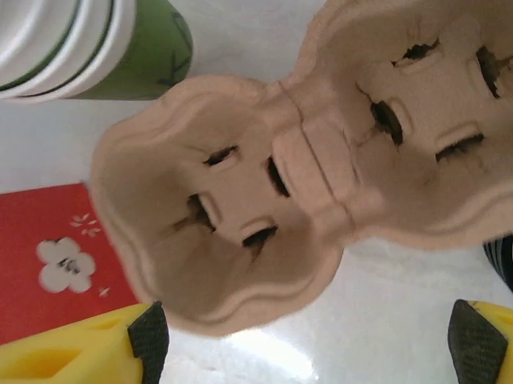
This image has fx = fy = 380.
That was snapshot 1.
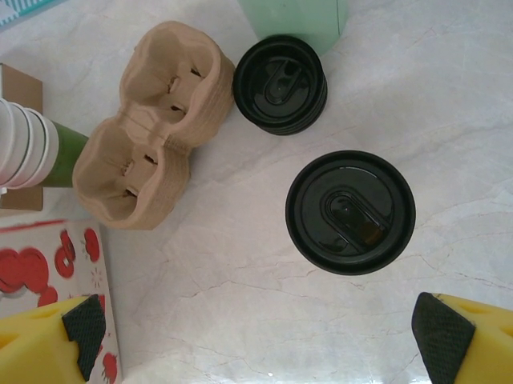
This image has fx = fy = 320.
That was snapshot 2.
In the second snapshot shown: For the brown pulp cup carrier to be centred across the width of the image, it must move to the right.
